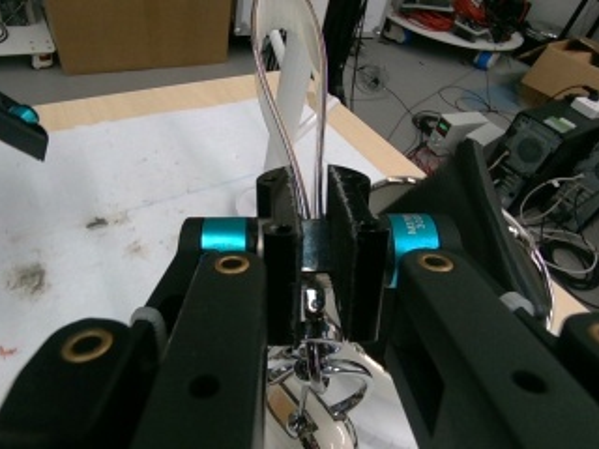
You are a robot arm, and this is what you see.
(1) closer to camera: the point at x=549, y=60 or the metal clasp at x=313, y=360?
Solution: metal clasp at x=313, y=360
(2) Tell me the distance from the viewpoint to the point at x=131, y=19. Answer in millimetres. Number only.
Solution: 1688
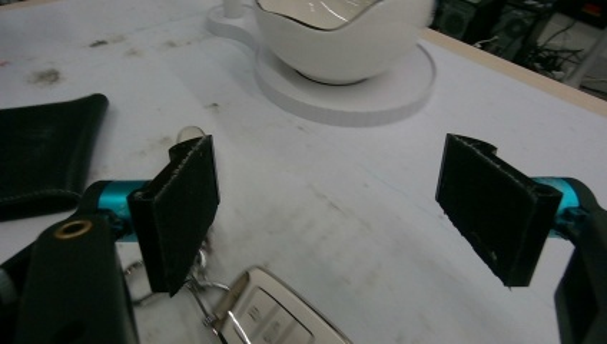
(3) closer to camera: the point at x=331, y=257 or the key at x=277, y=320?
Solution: key at x=277, y=320
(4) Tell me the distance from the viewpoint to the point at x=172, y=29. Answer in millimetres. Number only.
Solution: 343
